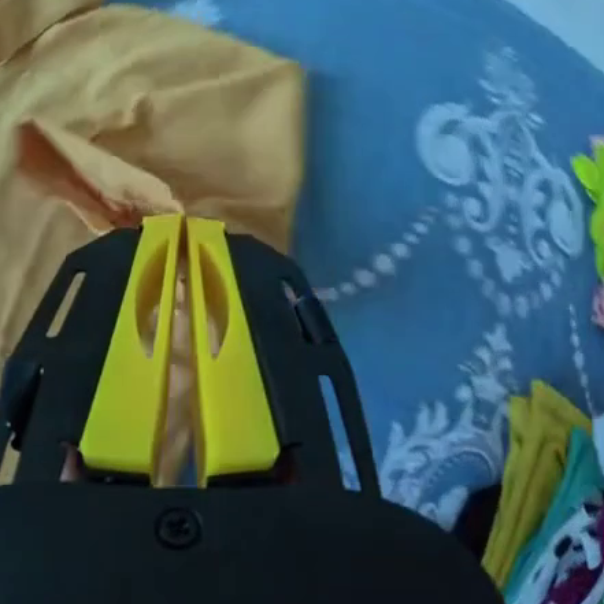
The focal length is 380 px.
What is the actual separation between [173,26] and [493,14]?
1.281 ft

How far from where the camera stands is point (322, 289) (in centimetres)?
26.9

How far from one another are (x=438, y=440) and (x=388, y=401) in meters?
0.054

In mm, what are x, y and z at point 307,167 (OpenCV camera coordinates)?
(7, -98, 276)

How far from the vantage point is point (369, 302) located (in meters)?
0.277

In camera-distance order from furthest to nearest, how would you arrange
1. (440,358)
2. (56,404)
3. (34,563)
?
(440,358), (56,404), (34,563)

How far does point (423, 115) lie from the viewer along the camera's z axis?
31.1 cm

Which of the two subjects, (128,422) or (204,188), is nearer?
(128,422)

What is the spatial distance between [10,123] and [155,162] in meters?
0.134

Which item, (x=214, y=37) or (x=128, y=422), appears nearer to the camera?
(x=128, y=422)

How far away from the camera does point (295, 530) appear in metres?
0.053

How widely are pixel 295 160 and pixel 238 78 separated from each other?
3.06 inches

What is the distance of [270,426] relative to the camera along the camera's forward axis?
2.76 inches

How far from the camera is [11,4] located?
0.620ft

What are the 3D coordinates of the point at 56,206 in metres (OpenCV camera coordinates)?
(-0.165, -0.063, 0.217)

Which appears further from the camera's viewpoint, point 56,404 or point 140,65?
point 140,65

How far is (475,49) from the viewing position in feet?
1.130

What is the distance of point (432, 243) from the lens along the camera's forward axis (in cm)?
29.6

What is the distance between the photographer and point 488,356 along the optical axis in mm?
298

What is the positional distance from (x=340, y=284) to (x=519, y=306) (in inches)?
6.60

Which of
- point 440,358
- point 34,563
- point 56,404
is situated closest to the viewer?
point 34,563

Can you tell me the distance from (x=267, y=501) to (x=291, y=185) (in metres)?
0.230

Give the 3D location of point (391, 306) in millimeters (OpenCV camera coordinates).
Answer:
(64, 4, 281)
